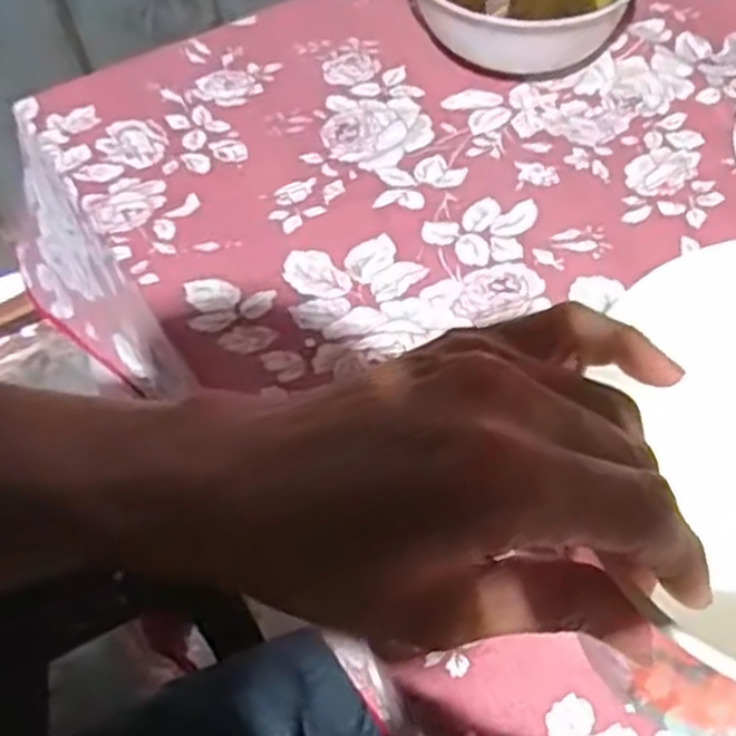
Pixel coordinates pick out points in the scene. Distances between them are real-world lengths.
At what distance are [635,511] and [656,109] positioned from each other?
39.3 cm

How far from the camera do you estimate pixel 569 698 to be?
13.61 inches

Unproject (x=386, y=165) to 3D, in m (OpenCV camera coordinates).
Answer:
(0.013, -0.116, 0.523)

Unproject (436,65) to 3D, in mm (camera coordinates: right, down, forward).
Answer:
(46, -188, 566)

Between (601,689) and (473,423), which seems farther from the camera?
(601,689)

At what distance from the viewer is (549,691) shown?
34.8 cm

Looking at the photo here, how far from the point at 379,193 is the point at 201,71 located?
14.7cm

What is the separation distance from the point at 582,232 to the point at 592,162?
0.058m

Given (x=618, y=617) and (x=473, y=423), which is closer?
(x=473, y=423)

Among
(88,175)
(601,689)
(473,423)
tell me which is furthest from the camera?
(88,175)

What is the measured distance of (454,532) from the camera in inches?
8.27

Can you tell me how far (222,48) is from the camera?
0.581 m

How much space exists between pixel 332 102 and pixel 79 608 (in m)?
0.344

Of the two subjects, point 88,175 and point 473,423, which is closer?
point 473,423

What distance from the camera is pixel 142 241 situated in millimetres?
500

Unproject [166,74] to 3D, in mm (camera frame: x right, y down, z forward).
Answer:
(-118, -177, 577)

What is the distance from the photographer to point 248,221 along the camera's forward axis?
1.639 ft

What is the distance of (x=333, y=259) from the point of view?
0.484m

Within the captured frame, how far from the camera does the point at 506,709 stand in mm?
346

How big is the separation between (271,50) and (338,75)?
0.046 meters

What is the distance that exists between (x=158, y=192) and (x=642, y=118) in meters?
0.287

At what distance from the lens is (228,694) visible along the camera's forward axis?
1.870 ft

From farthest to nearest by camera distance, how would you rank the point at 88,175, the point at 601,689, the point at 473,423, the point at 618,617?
the point at 88,175 → the point at 601,689 → the point at 618,617 → the point at 473,423
